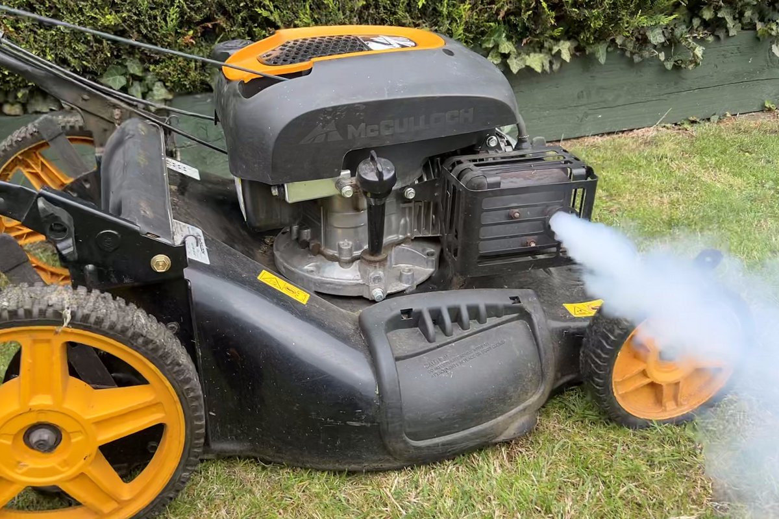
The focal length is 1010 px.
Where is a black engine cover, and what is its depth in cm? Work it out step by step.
Location: (361, 113)
Edge pixels: (226, 135), (511, 90)
Size in the image = sqrt((511 - 226)^2 + (135 - 90)^2) = 289 px
Real size: about 34.0 cm
Depth = focal length * real size / size in the image = 1010 * 34.0 / 289 = 118.8 cm
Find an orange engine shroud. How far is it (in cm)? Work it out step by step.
Location: (320, 31)
Edge pixels: (222, 67), (437, 34)
Size in the image = sqrt((437 - 222)^2 + (67 - 34)^2) = 218 px
Real size: about 28.7 cm
Depth = focal length * real size / size in the image = 1010 * 28.7 / 218 = 133.0 cm
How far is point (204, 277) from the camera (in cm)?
113.6
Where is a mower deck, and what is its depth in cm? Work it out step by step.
Location: (367, 355)
Edge pixels: (198, 331), (572, 381)
Size in the image = sqrt((572 - 198)^2 + (381 - 331)^2) = 377 px
Real size: about 44.4 cm
Depth = focal length * real size / size in the image = 1010 * 44.4 / 377 = 118.9 cm
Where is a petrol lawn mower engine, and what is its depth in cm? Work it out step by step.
Location: (389, 161)
Edge pixels: (217, 108), (588, 217)
Size in the image = sqrt((588 - 217)^2 + (217 - 108)^2) = 387 px
Real size: about 47.2 cm
Depth = focal length * real size / size in the image = 1010 * 47.2 / 387 = 123.2 cm
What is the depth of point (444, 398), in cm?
117.4
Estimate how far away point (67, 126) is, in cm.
150.9
